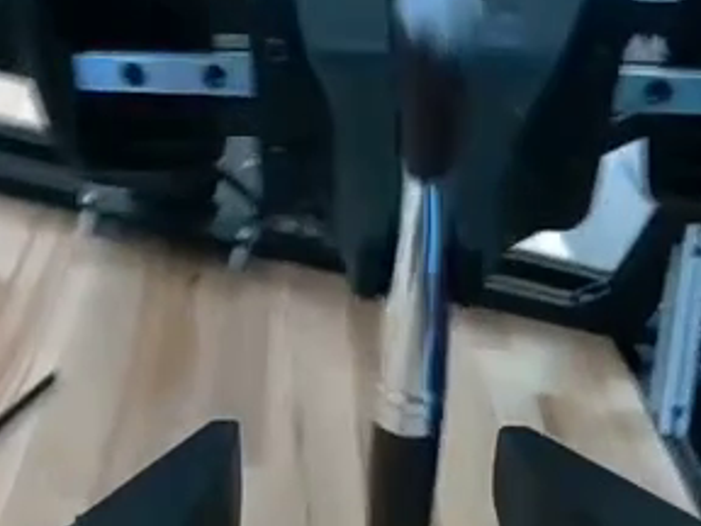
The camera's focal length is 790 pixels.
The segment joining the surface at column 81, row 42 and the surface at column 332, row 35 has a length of 3 in.
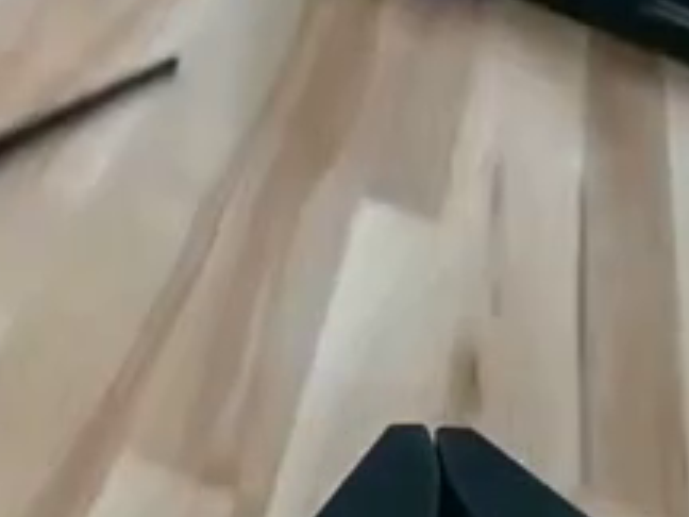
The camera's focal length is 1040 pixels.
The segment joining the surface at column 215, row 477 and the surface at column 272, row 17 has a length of 9 in.
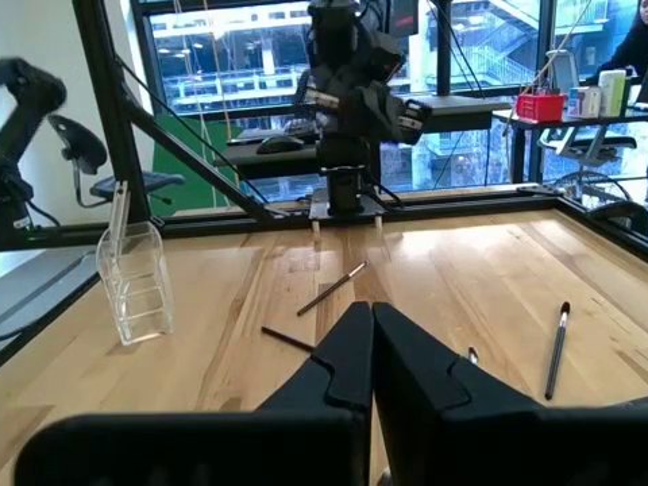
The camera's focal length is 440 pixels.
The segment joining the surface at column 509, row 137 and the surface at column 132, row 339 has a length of 113 in.
